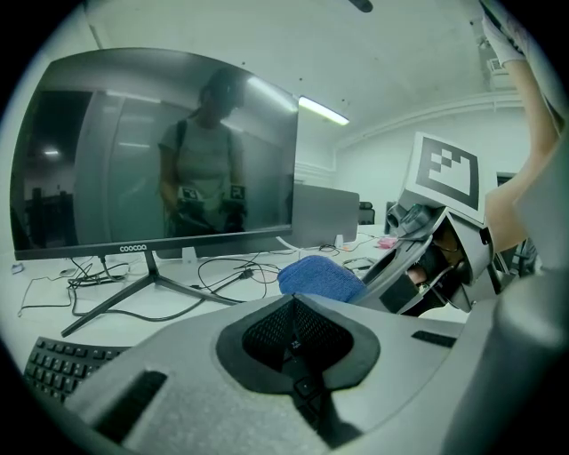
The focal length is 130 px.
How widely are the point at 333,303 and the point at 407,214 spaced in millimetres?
109

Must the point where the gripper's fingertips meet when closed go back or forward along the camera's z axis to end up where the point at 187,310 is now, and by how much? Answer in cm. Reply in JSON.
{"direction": "forward", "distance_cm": 5.0}

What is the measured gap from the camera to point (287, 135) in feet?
0.900

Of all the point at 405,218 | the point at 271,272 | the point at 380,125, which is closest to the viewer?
the point at 405,218

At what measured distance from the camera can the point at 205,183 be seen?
0.644 ft

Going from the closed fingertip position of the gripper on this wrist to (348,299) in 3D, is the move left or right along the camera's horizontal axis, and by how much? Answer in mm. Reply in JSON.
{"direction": "right", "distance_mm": 48}

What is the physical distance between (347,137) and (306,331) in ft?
13.509

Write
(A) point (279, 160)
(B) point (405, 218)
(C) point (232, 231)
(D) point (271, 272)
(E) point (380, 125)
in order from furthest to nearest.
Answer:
(E) point (380, 125), (D) point (271, 272), (A) point (279, 160), (C) point (232, 231), (B) point (405, 218)

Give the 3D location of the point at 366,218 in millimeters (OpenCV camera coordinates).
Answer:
(1696, -209, 2692)

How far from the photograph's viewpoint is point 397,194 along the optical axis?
2.279 metres

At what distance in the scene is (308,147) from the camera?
3.187m

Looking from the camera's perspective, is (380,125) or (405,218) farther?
(380,125)

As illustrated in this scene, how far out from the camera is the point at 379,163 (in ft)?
8.274

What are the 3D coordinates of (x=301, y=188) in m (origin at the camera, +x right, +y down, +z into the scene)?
(0.045, -0.136, 0.456)

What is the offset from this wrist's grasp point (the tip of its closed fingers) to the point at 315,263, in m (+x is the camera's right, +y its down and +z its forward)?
(0.021, -0.014, 0.034)

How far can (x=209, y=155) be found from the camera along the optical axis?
0.189 m

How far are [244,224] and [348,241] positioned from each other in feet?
1.703

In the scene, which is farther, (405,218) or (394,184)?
(394,184)

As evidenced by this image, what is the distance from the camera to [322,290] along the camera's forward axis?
0.123 metres

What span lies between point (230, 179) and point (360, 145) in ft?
12.392

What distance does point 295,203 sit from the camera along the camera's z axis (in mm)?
455

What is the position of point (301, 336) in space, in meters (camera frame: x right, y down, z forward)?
(0.010, 0.081, 0.084)

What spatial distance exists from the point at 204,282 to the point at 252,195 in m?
0.211

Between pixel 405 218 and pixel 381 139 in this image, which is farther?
pixel 381 139

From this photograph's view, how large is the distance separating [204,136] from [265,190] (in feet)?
0.495

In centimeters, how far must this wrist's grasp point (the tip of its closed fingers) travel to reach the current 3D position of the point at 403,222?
12.1

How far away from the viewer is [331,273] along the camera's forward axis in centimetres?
13.2
